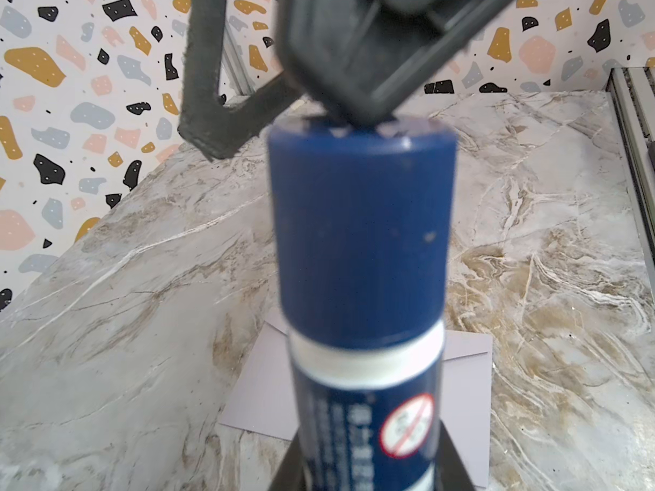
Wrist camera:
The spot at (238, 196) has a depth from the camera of 21.5 inches.
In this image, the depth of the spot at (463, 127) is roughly 20.5 inches.
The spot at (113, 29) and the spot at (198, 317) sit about 18.5 inches from each other.
